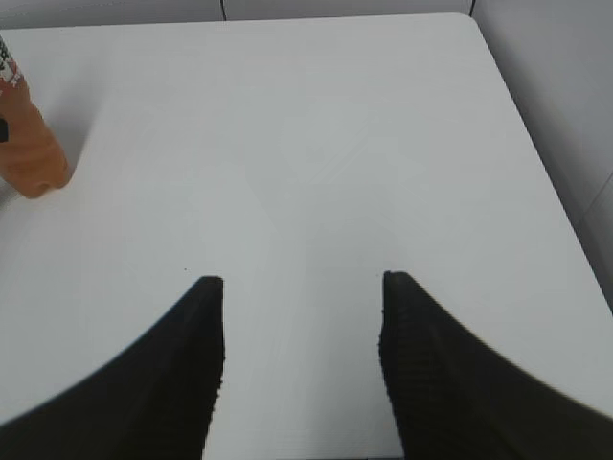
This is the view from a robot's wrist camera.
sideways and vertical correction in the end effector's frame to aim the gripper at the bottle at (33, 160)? left 24.5 cm, then down 6.5 cm
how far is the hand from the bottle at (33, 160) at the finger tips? 41.4 cm
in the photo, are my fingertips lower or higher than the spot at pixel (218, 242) lower
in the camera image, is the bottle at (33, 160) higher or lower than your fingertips higher
